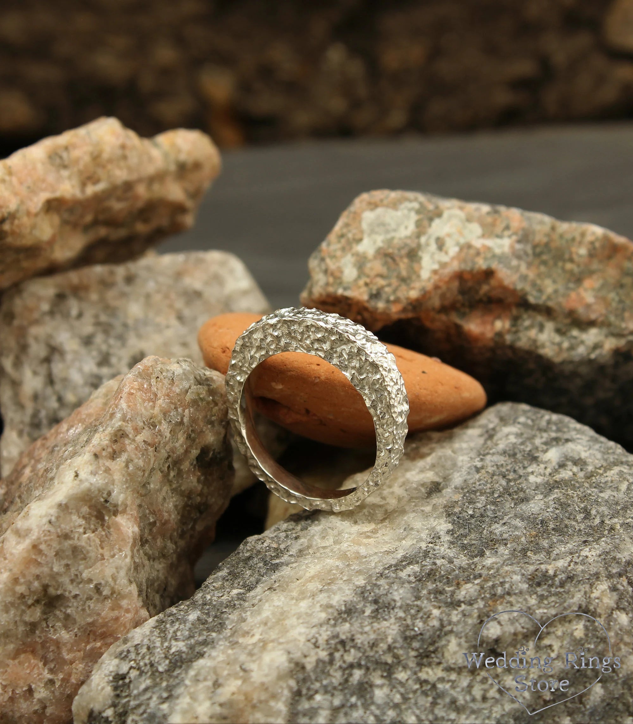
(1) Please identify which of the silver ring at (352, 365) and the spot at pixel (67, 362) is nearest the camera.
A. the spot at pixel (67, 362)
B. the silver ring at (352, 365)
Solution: B
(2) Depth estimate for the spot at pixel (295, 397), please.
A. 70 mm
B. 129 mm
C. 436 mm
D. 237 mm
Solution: B
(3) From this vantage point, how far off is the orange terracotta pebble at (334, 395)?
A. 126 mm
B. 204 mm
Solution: A
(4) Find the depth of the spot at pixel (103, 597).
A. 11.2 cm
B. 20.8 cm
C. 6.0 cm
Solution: A
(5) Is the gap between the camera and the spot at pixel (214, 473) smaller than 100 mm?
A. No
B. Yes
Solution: A
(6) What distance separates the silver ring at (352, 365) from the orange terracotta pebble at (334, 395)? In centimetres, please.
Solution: 0.8 cm
